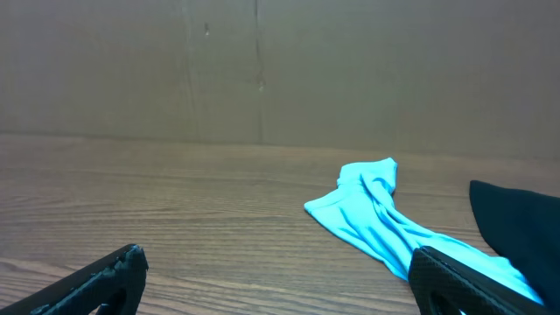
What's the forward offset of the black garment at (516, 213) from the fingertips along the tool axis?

Around 25.4 centimetres to go.

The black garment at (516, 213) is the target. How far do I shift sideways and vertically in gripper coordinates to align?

It's 33.1 centimetres right and 16.4 centimetres down in the gripper's frame.

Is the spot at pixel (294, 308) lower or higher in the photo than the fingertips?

The spot at pixel (294, 308) is lower in the photo.

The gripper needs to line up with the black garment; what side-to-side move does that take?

Roughly 33.1 centimetres right for the black garment.

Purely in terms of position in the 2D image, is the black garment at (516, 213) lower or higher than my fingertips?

The black garment at (516, 213) is higher in the 2D image.

